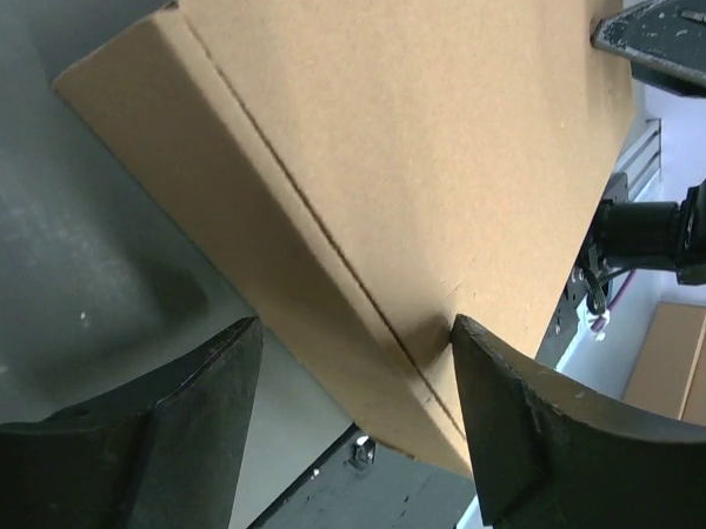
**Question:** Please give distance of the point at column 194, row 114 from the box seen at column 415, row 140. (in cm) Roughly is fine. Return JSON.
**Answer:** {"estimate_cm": 6}

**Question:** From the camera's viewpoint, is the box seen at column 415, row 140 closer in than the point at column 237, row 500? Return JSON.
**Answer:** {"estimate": true}

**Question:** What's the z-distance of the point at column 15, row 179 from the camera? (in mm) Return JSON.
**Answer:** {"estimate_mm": 111}

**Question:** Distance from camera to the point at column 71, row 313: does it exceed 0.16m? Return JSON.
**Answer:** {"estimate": false}

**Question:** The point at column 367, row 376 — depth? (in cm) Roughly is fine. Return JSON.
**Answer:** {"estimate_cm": 15}

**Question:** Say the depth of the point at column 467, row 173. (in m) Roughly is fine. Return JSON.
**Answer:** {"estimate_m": 0.15}

